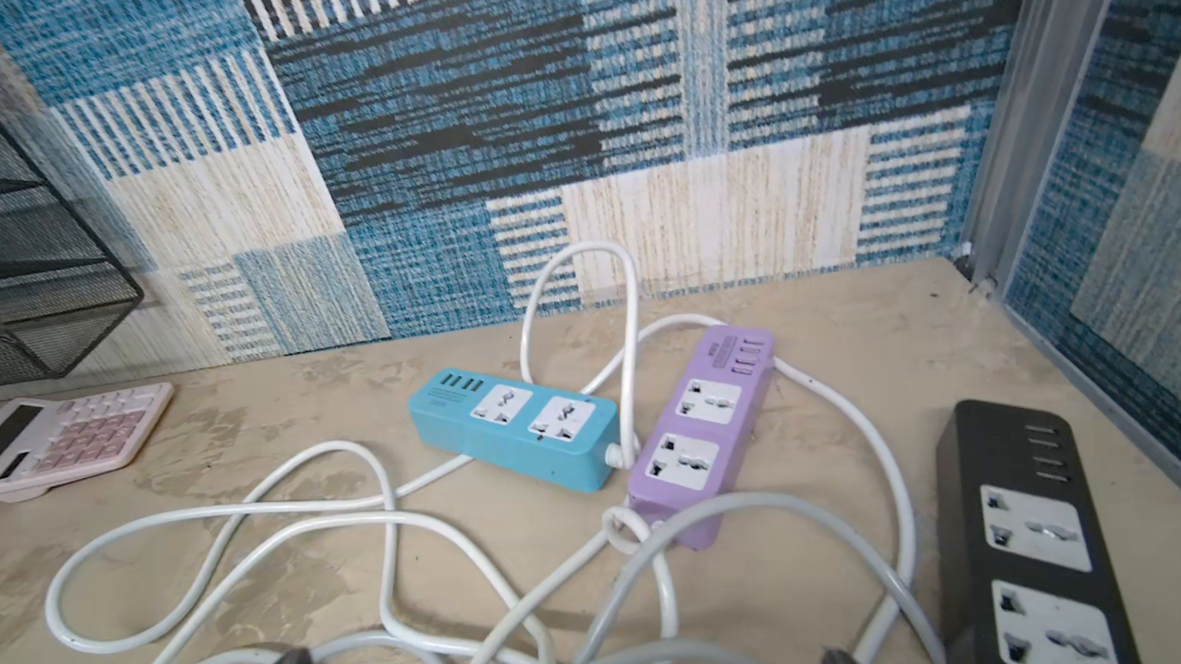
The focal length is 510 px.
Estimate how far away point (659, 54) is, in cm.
38.9
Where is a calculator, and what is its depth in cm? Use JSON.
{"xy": [43, 443], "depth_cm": 47.4}
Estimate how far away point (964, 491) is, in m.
0.241
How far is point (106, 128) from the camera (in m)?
0.453
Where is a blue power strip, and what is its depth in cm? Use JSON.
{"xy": [537, 430], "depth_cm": 32.6}
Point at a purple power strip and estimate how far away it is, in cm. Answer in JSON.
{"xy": [688, 465], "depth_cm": 28.9}
